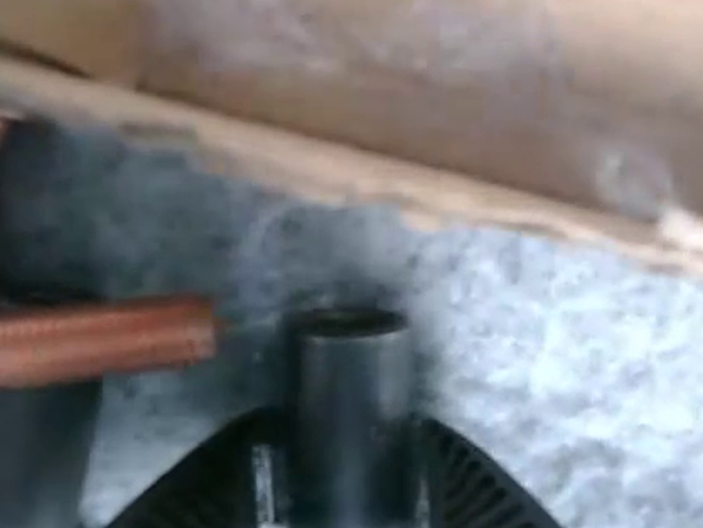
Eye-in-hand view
How far is the threaded copper bolt at (x=41, y=344) from where the picture was taken?
approx. 100mm
The point at (x=599, y=338) is how far from the camera?
approx. 120mm
So how far away from us is the dark sleeve at (x=346, y=424) in this picture?
approx. 105mm
Camera distance of the cardboard box at (x=494, y=49)?
approx. 112mm
Does the point at (x=71, y=258) fall at a range of less than 200mm from the camera? Write 1 for yes and 0 for no.
1
Which is closer: the point at (x=481, y=523), the point at (x=358, y=208)?
the point at (x=481, y=523)
